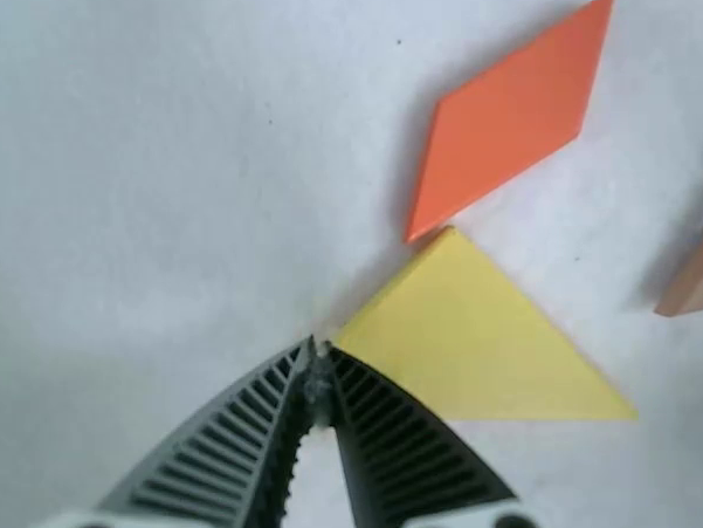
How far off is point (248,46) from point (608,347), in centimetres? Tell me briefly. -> Close to 12.0 cm.
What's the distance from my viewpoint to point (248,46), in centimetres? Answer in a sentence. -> The depth is 13.1 cm.
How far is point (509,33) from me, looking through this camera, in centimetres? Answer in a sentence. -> The camera is 13.1 cm from point (509,33).
